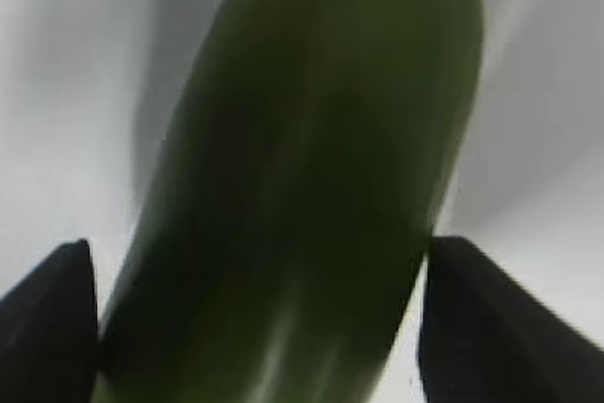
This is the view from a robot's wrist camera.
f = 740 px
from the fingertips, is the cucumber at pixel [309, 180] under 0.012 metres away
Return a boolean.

false

